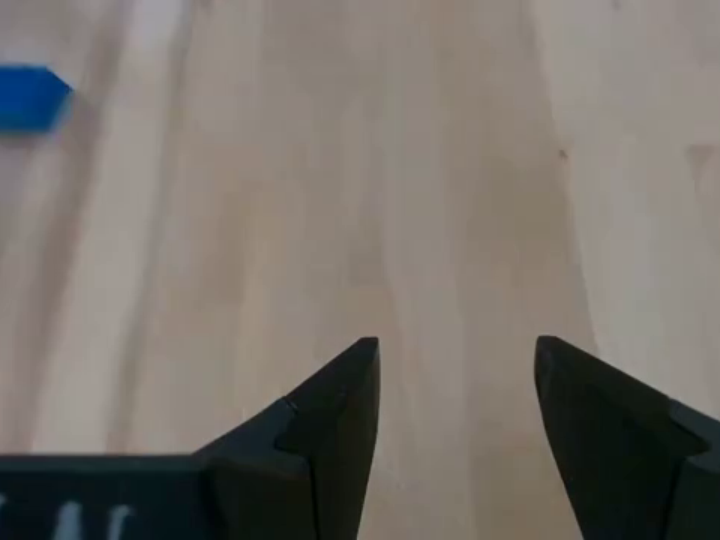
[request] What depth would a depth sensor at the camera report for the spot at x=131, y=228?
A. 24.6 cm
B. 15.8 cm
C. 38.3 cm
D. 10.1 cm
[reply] A
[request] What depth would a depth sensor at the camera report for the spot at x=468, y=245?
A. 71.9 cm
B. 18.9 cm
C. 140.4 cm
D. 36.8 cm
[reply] B
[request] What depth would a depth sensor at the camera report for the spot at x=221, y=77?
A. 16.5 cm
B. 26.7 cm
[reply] B
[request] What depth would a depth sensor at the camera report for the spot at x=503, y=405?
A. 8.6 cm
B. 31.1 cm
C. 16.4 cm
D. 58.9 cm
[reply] C
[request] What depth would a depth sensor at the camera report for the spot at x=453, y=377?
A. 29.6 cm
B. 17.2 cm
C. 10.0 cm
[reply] B
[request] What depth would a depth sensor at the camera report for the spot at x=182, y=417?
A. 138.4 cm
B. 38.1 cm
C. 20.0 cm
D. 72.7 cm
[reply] C
